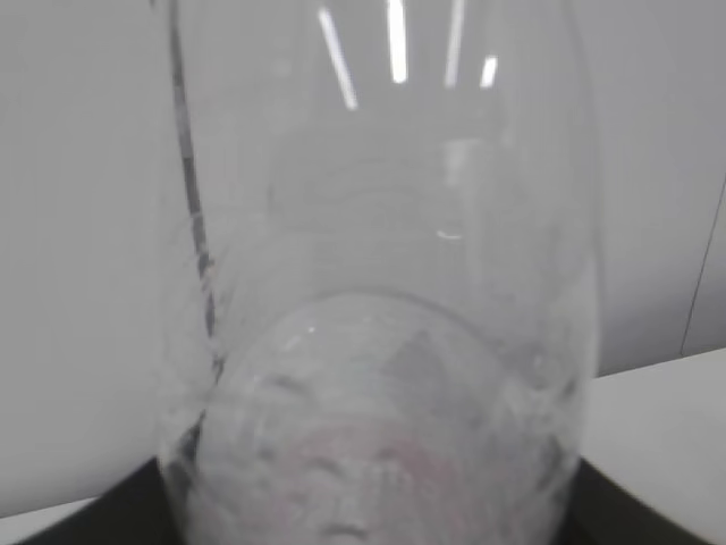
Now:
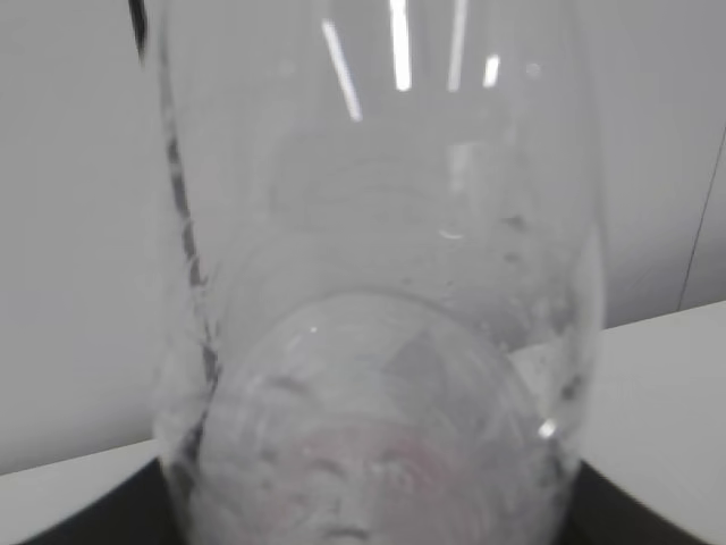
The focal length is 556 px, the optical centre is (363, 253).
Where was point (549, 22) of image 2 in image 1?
[551, 87]
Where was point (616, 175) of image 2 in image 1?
[617, 227]
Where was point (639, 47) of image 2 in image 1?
[638, 108]
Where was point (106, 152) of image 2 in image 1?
[129, 212]
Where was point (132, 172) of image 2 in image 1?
[153, 229]
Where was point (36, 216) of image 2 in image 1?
[62, 271]
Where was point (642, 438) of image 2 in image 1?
[641, 490]
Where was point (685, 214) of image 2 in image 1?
[685, 263]
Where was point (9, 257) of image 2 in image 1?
[34, 309]
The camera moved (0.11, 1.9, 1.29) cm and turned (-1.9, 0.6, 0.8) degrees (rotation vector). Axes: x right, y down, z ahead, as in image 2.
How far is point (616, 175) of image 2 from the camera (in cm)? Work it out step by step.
Match in image 1: (617, 227)
Lens distortion: small
Corrected for the turn = (617, 227) rotated by (1.9, -0.6, -0.8) degrees = (610, 205)
Parallax in y = 205 − 175 = 30 px
Pixels from centre = 205 − 253 = -48 px
Depth = (focal length × move down − pixels from centre × move ahead) ÷ parallax = (556 × 1.9 − (-48) × 1.29) ÷ 30 = (1056.4 − (-61.92)) ÷ 30 = 1118.32 ÷ 30 = 37.3 cm
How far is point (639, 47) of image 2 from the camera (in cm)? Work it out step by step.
Match in image 1: (638, 108)
Lens distortion: small
Corrected for the turn = (638, 108) rotated by (1.9, -0.6, -0.8) degrees = (631, 85)
Parallax in y = 85 − 47 = 38 px
Pixels from centre = 85 − 253 = -168 px
Depth = (focal length × move down − pixels from centre × move ahead) ÷ parallax = (556 × 1.9 − (-168) × 1.29) ÷ 38 = (1056.4 − (-216.72)) ÷ 38 = 1273.12 ÷ 38 = 33.5 cm
